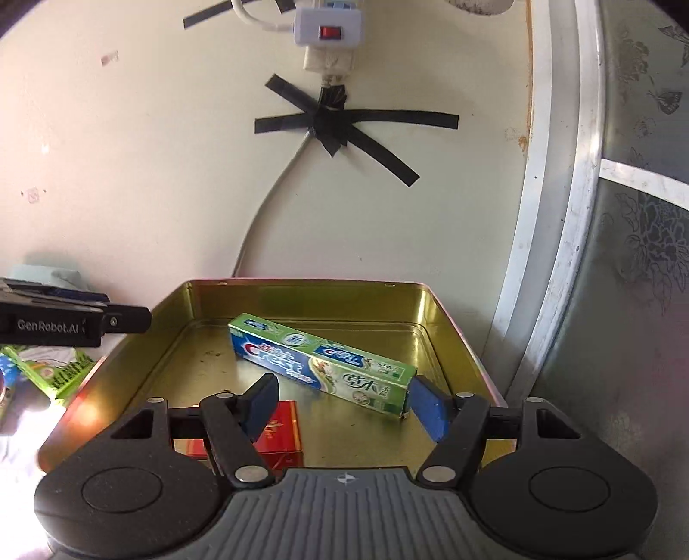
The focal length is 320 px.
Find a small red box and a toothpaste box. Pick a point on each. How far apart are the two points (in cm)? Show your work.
Small red box: pixel (278, 444), depth ≈ 20.2 cm
Toothpaste box: pixel (374, 381), depth ≈ 25.2 cm
Offset across the image ≈ 7.7 cm
Depth offset = 25.2 − 20.2 = 5.0 cm
Straight-line distance = √(offset across the image² + depth offset²) = √(7.7² + 5.0²) = 9.2 cm
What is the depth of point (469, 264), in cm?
38.6
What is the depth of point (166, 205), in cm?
33.6
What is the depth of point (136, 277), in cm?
37.2
